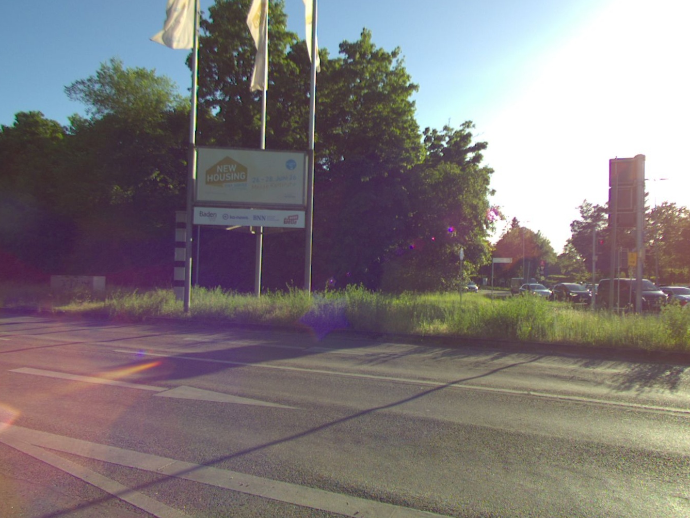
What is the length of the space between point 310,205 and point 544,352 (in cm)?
746

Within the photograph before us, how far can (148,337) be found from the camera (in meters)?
11.0

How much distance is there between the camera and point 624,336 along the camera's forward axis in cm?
893

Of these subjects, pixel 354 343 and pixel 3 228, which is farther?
pixel 3 228

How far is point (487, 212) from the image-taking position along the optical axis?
33668 mm

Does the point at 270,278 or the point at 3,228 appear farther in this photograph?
the point at 3,228

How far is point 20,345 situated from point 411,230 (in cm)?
3166

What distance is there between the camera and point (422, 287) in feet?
111

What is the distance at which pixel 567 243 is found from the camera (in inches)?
2932

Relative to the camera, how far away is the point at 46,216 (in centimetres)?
4293

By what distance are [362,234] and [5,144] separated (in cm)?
4255

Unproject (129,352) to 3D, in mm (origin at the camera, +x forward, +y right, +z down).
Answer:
(9281, -3806, 1607)

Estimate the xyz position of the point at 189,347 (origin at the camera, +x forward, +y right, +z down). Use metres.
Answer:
(9.79, -2.91, 1.62)

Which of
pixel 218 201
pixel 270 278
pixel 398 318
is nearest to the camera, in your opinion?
pixel 398 318

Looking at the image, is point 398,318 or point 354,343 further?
point 398,318

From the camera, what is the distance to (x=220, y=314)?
13.1 meters

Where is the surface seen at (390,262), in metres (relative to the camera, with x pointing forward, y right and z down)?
(34.21, 3.10, 0.19)

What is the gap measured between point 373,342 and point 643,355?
16.0ft

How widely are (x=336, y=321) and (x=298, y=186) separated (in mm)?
4502

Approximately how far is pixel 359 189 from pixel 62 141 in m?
38.0

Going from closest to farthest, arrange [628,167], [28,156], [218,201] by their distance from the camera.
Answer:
[218,201], [628,167], [28,156]

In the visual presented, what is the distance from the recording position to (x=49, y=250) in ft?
132

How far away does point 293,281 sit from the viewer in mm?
34256
